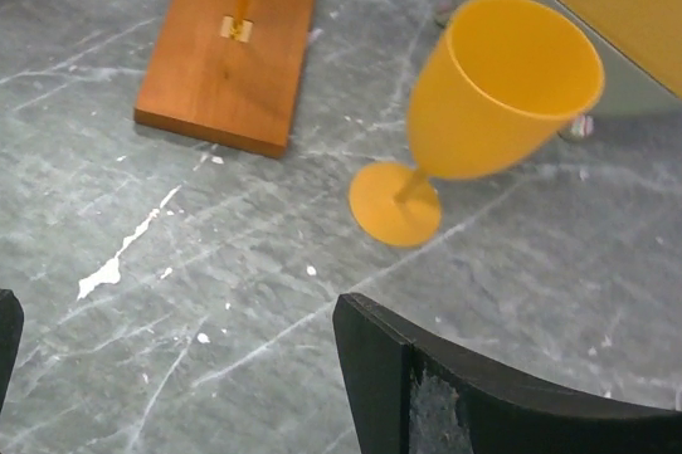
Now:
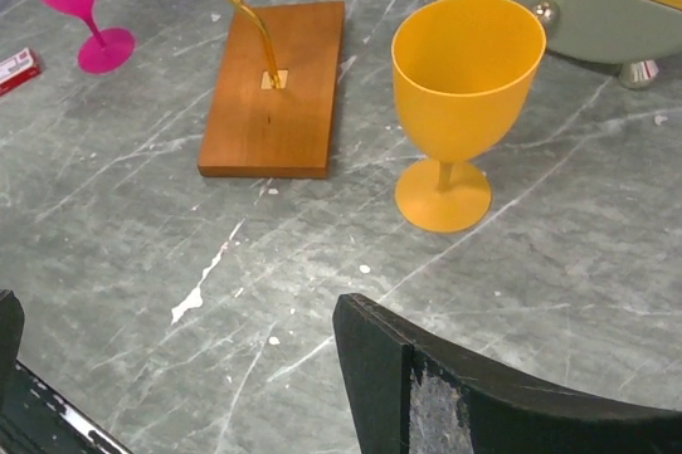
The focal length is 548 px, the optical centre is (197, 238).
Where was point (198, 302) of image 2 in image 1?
[114, 277]
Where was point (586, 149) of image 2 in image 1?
[525, 188]
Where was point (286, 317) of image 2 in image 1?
[219, 312]
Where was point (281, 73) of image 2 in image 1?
[245, 24]
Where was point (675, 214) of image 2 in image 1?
[588, 268]
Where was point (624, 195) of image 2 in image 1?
[551, 241]
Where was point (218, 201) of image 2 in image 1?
[151, 157]
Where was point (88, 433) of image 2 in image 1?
out of view
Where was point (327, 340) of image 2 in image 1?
[264, 345]
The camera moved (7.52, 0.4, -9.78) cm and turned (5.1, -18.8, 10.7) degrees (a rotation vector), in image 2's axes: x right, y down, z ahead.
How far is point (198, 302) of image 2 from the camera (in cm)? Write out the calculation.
Same point in image 1: (114, 277)
Lens distortion: small
Without the rotation = (114, 277) rotated by (-5.1, 18.8, -10.7) degrees = (308, 325)
Parallax in x = 308 - 198 = 110 px
Pixels from centre = 308 - 197 = 111 px
Depth = (focal length * move right - pixels from centre * move ahead) / parallax = (548 * 7.52 - 111 * (-9.78)) / 110 = (4120.96 - (-1085.58)) / 110 = 5206.54 / 110 = 47.3 cm
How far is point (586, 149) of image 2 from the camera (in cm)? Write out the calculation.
Same point in image 1: (525, 188)
Lens distortion: small
Without the rotation = (525, 188) rotated by (-5.1, 18.8, -10.7) degrees = (818, 131)
Parallax in x = 818 - 586 = 232 px
Pixels from centre = 818 - 197 = 621 px
Depth = (focal length * move right - pixels from centre * move ahead) / parallax = (548 * 7.52 - 621 * (-9.78)) / 232 = (4120.96 - (-6073.38)) / 232 = 10194.34 / 232 = 43.9 cm
